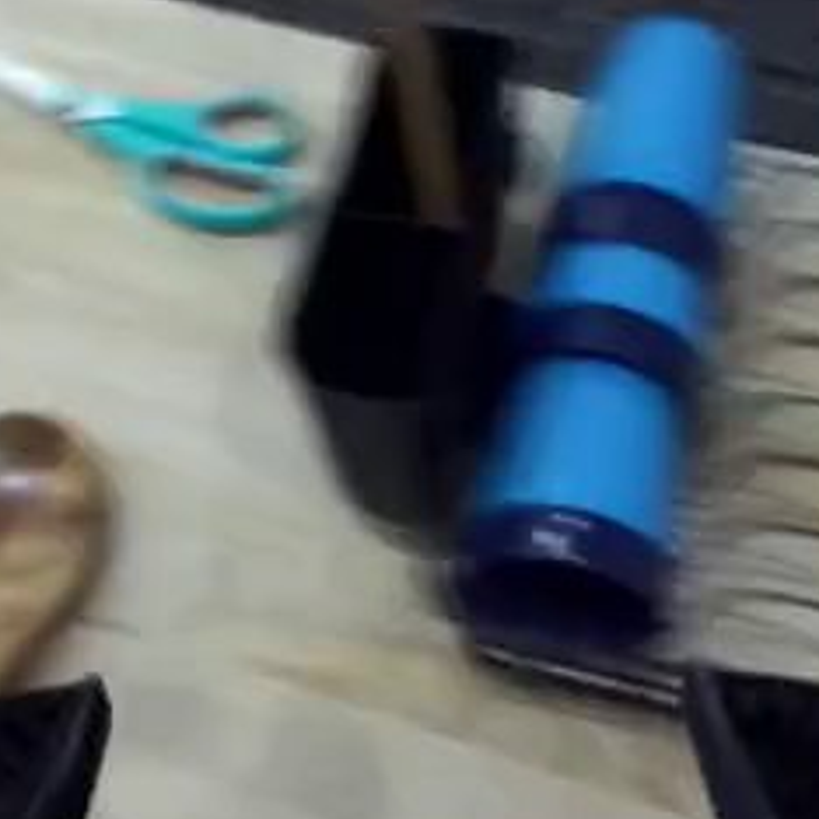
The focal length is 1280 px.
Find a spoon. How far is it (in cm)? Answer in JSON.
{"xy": [26, 509], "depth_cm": 51.6}
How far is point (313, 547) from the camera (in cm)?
52.4
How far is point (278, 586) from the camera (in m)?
0.518
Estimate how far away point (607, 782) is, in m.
0.483
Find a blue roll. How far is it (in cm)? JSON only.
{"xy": [561, 568], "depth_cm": 44.1}
